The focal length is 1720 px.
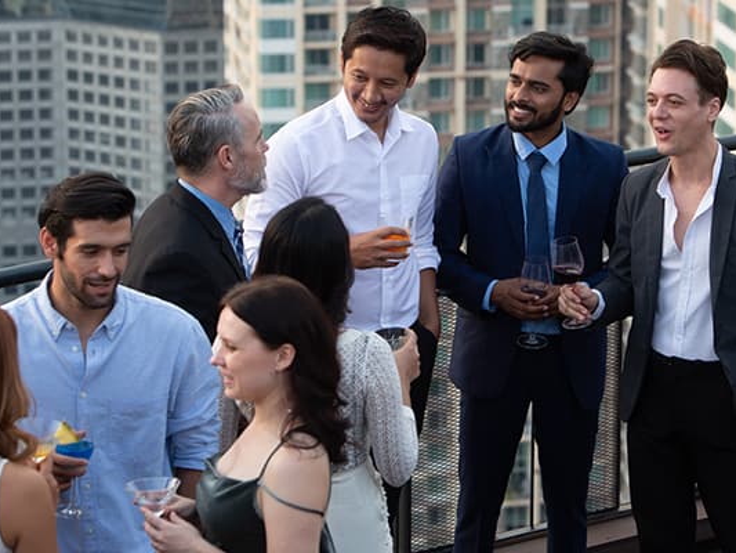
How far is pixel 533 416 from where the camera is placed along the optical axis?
445 cm

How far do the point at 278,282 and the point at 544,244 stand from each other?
1.44 meters

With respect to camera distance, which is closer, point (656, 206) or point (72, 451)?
point (72, 451)

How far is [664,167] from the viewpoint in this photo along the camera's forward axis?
4138mm

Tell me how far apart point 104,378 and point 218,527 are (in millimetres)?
594

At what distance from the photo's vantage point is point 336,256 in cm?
326

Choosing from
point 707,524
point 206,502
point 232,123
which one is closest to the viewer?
point 206,502

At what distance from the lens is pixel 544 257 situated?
4.21 metres

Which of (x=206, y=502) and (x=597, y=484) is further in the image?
(x=597, y=484)

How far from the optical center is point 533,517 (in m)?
4.95

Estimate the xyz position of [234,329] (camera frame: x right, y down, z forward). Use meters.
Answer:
(-0.24, 0.09, 3.02)

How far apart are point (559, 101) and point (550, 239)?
35 centimetres

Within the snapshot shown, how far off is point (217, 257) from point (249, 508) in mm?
897

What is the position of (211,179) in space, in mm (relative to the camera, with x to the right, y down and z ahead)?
(-345, -215, 3796)

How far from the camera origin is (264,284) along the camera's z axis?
119 inches

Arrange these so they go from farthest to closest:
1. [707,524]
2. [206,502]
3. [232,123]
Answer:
[707,524] → [232,123] → [206,502]

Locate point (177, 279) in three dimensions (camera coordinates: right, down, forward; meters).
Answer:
(-0.41, 0.01, 3.70)

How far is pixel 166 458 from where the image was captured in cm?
353

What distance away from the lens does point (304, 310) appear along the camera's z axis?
9.80 feet

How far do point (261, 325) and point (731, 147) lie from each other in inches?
86.1

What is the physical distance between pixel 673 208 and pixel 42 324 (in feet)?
5.04

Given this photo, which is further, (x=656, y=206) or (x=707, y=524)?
(x=707, y=524)

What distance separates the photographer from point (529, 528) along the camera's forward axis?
4965 millimetres
